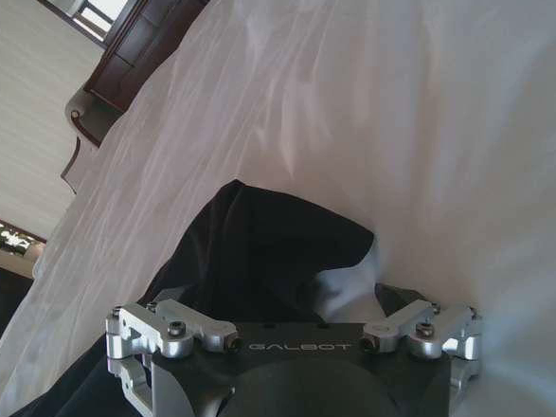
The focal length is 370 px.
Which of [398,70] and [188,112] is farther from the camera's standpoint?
[188,112]

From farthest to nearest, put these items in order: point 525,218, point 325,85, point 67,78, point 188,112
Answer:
point 67,78
point 188,112
point 325,85
point 525,218

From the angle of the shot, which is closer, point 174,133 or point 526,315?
point 526,315

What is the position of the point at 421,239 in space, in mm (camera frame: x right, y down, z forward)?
(68, 15, 178)

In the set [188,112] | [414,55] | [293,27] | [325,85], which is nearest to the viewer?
[414,55]

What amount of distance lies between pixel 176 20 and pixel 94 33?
2.829 feet

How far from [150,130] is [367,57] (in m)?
0.662

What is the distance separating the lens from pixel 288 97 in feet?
1.081

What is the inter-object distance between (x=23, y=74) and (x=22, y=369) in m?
3.551

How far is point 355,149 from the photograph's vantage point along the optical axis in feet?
0.765

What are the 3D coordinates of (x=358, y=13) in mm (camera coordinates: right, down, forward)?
(64, -155, 294)

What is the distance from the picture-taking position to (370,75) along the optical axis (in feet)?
0.818

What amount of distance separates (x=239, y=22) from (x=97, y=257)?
0.474 m

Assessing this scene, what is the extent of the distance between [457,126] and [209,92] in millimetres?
465

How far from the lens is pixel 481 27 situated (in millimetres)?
195

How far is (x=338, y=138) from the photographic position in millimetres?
249

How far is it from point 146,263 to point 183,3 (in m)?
2.765

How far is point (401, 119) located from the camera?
214 mm

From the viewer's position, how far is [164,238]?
42.0 centimetres

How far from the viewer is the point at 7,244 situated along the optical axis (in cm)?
448.6

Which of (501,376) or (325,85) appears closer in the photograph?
(501,376)

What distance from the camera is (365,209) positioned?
0.212 meters

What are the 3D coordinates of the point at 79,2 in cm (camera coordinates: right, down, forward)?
(-160.9, -166.8, 291.8)
